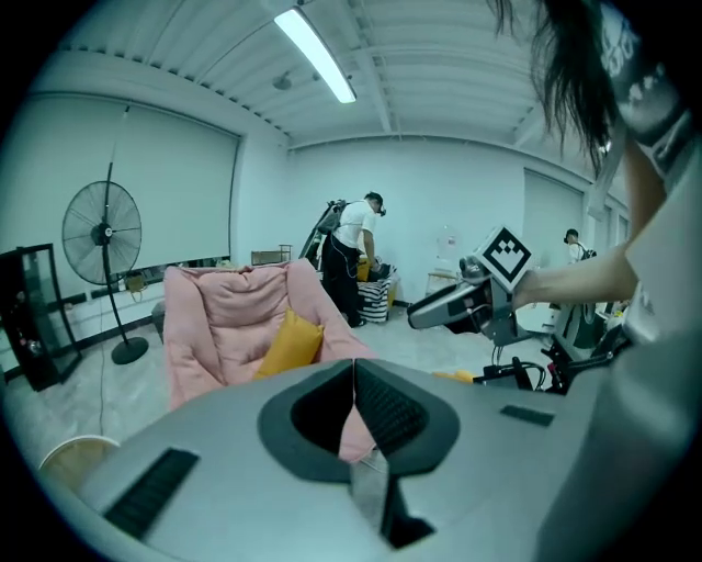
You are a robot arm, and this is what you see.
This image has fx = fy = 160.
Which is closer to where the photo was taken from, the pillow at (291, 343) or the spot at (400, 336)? The pillow at (291, 343).
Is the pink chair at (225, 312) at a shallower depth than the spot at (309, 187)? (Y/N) Y.
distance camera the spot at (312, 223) Roughly 284.2 centimetres.
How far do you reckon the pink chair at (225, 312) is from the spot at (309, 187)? Roughly 285.2 centimetres.
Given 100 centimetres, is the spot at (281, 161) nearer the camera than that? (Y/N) N.
